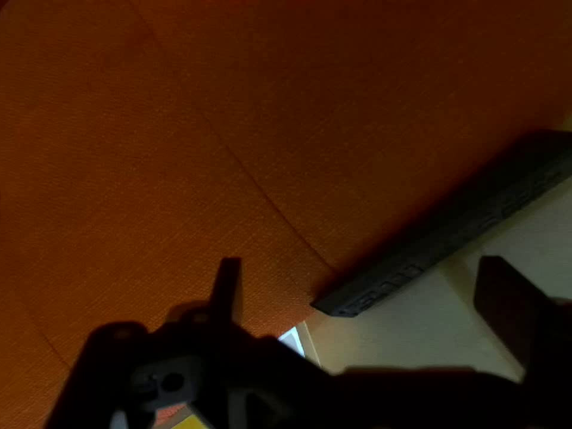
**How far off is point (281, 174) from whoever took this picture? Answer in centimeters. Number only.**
25.6

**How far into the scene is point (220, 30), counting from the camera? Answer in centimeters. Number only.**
28.3

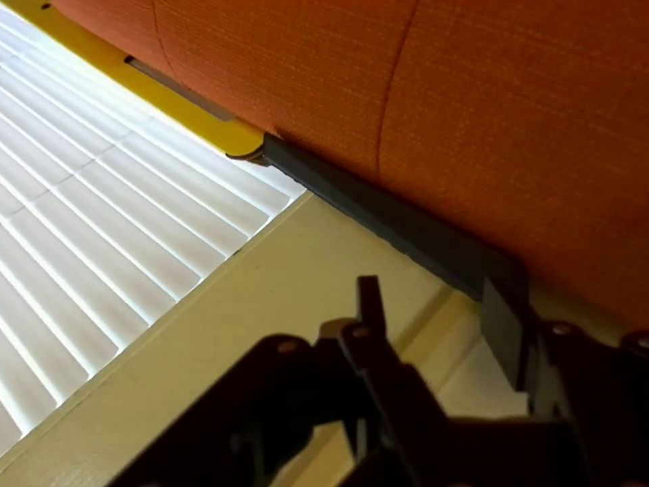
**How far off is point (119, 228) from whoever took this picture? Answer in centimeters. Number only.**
37.3

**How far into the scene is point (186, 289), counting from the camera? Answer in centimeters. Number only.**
32.2

